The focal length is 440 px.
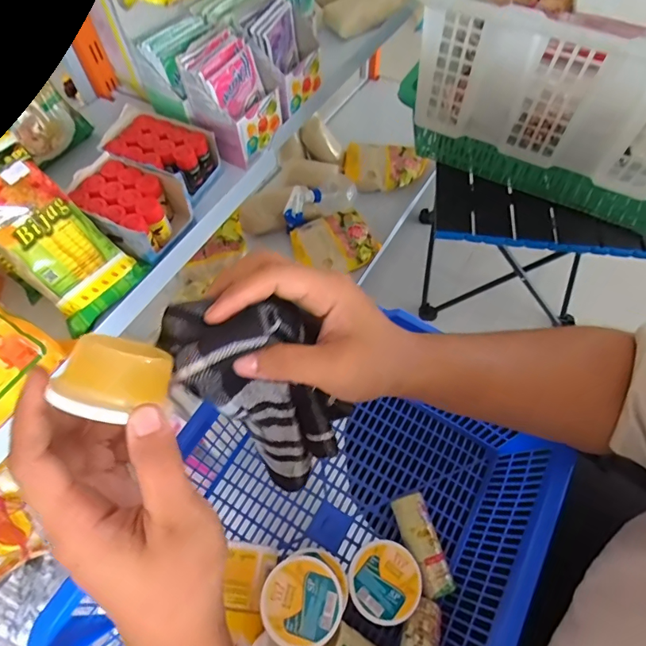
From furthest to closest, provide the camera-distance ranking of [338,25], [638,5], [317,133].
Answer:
[317,133], [338,25], [638,5]

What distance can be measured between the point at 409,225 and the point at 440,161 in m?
0.358

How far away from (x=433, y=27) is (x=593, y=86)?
179 millimetres

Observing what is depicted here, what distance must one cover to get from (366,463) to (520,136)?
428 mm

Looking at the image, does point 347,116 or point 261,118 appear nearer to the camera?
point 261,118

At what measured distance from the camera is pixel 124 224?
0.429 metres

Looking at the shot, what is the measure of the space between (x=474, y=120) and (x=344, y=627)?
55.7 centimetres

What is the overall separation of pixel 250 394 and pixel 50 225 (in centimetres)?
27.3

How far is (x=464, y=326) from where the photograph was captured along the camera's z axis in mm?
1046

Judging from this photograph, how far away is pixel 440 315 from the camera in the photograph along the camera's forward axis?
1038 mm

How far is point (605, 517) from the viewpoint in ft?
1.342

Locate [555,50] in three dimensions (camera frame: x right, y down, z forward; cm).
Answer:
(23.6, -27.6, 44.8)

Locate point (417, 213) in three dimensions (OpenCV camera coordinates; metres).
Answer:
(0.248, -0.290, 1.167)

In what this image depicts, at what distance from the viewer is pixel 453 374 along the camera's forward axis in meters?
0.290

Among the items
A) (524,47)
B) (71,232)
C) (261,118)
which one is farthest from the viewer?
(261,118)

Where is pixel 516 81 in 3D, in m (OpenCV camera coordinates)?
(0.216, -0.270, 0.493)

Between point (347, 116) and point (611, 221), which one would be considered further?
point (347, 116)

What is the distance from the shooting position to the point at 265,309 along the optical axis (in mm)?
238

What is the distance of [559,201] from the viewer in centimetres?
68.0

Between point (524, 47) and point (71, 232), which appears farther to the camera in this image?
point (524, 47)

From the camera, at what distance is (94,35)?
0.603m

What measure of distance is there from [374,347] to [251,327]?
73 mm

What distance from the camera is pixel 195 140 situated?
490 mm
